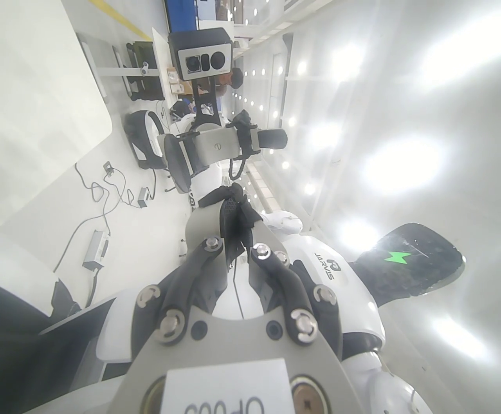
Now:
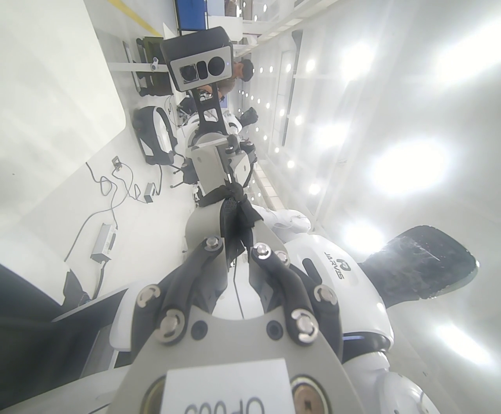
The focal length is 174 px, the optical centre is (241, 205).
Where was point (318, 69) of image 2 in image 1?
[309, 71]
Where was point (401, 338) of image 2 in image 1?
[400, 334]
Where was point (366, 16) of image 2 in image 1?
[354, 18]
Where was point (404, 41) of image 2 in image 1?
[391, 43]
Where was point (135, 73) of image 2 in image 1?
[126, 77]
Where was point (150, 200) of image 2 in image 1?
[144, 204]
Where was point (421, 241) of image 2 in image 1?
[410, 238]
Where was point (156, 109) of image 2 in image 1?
[148, 113]
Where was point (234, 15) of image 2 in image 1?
[225, 19]
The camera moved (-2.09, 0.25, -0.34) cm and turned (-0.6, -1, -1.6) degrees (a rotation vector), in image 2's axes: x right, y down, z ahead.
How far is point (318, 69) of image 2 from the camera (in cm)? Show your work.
Same point in image 1: (309, 71)
Lens distortion: small
With the camera's turn undone = (309, 71) rotated by (0.6, 1, 1.6) degrees = (317, 69)
Disparity in x = 317 − 318 = -1 px, too small to triangulate
Estimated depth ≈ 471.1 cm
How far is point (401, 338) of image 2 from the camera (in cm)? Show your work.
Same point in image 1: (400, 334)
Lens distortion: small
With the camera's turn undone = (400, 334) rotated by (0.6, 1, 1.6) degrees = (401, 338)
Disparity in x = 401 − 401 = 0 px, too small to triangulate
Estimated depth ≈ 395.0 cm
